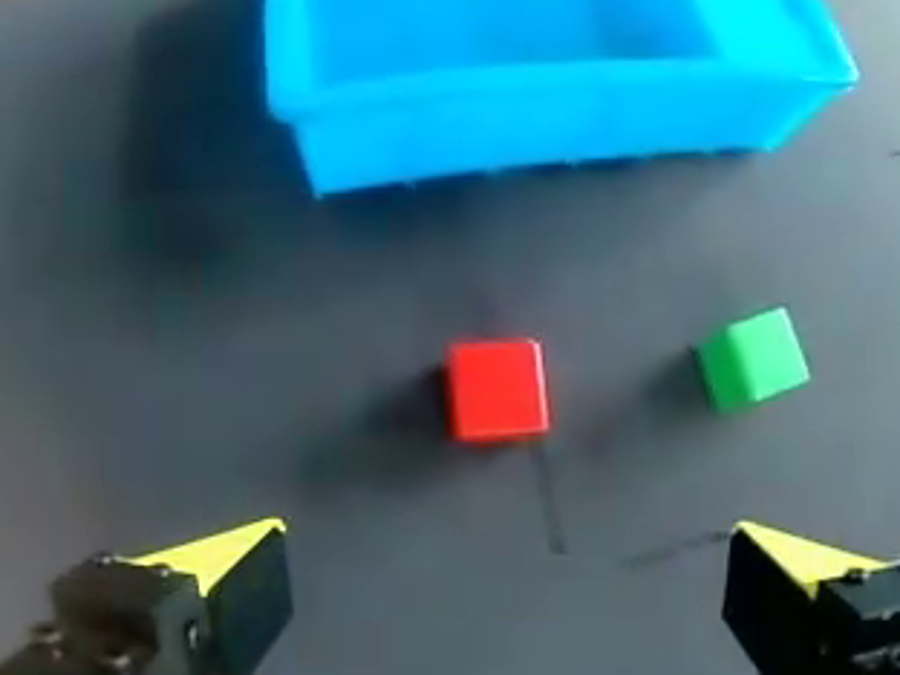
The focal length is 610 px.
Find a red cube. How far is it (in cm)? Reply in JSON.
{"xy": [500, 387], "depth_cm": 19.5}
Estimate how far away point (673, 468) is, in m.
0.224
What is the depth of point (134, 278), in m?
0.214
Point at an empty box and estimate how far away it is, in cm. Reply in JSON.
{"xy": [537, 125], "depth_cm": 21.5}
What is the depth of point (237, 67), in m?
0.249
